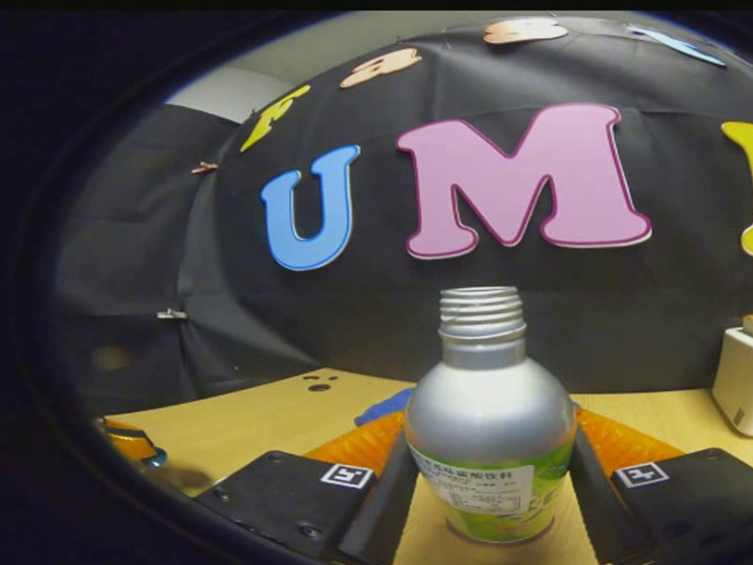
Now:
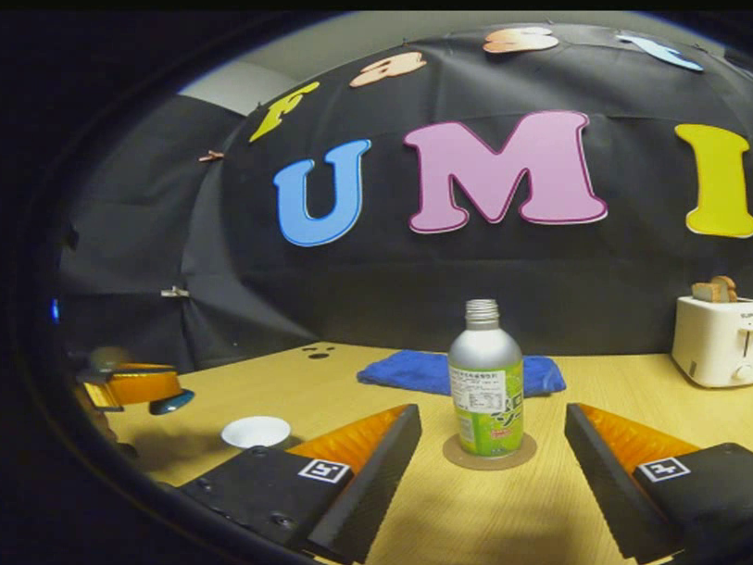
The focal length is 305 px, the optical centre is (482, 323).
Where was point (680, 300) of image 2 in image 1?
[728, 334]
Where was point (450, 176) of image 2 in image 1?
[453, 187]
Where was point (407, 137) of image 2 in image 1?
[401, 140]
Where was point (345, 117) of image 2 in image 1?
[333, 121]
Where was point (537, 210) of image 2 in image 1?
[564, 229]
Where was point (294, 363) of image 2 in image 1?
[294, 396]
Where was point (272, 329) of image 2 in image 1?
[274, 354]
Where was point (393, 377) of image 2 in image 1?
hidden
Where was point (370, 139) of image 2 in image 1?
[359, 145]
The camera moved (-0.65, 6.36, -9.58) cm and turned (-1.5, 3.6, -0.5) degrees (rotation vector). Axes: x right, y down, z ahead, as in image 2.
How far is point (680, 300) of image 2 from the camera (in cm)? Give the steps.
Same point in image 1: (728, 334)
Lens distortion: too large to triangulate
Estimated depth ≈ 48.7 cm
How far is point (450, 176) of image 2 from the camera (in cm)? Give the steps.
Same point in image 1: (453, 187)
Lens distortion: too large to triangulate
Estimated depth ≈ 51.8 cm
